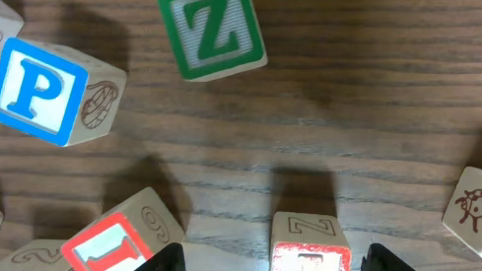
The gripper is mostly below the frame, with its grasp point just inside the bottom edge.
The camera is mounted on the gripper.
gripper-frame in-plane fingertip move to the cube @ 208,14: Left by 2.0 centimetres / up by 6.6 centimetres
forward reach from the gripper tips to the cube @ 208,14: 4.2 centimetres
